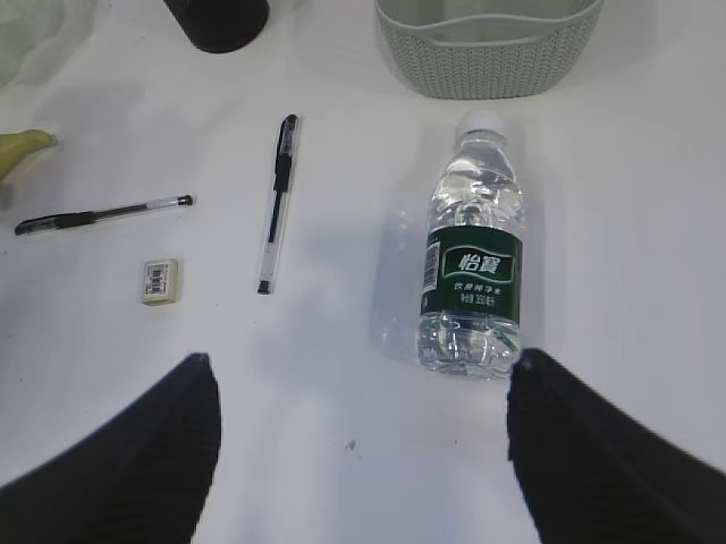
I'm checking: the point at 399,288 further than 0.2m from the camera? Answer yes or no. Yes.
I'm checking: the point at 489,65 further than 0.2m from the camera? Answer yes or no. Yes.
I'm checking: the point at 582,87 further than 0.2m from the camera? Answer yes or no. Yes.
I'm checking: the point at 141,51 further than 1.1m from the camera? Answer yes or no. No.
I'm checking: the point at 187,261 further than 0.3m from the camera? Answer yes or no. Yes.
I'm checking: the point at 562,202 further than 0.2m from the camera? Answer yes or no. Yes.
